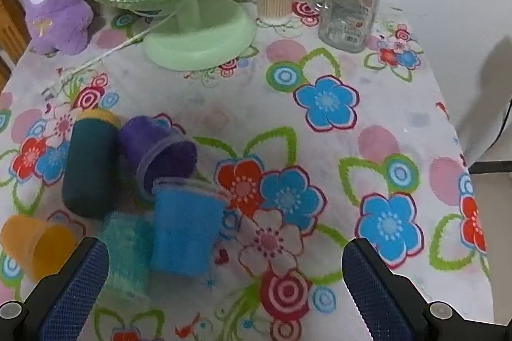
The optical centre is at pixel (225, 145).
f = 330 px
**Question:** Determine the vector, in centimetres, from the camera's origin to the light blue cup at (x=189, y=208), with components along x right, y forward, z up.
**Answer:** [-3.0, 28.2, -4.8]

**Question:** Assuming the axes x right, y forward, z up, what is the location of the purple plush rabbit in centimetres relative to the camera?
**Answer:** [-27.0, 45.7, 22.1]

